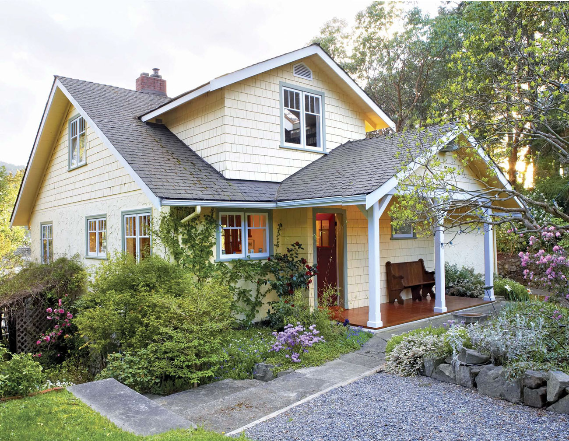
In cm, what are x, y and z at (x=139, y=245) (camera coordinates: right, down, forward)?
(-324, 56, 948)

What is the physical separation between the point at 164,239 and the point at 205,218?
3.02ft

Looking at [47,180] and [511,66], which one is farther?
[47,180]

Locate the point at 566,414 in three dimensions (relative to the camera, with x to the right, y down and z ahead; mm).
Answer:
(2856, 1968, 4297)

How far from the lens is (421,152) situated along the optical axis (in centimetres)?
646

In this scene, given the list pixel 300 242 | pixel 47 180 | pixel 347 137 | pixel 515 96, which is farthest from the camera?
pixel 47 180

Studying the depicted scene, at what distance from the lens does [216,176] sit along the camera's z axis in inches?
378

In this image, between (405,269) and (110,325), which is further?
(405,269)

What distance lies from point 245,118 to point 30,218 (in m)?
11.2

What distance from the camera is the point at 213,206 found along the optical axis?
8461 mm

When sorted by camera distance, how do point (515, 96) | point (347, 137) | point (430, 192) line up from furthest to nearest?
point (347, 137)
point (515, 96)
point (430, 192)

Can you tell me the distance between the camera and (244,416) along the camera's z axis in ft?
15.6

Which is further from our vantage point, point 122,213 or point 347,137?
point 347,137

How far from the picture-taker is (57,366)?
9.66m

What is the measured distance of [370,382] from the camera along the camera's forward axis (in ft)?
18.5

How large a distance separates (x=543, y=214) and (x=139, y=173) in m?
11.6

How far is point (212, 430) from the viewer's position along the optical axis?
173 inches

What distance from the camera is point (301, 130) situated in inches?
437

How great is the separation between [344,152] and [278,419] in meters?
7.77

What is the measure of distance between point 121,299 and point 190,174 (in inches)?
131

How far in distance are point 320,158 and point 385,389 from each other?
710 cm

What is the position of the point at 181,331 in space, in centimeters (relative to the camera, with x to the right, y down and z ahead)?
(-153, 166, 632)

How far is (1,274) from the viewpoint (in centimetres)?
1448
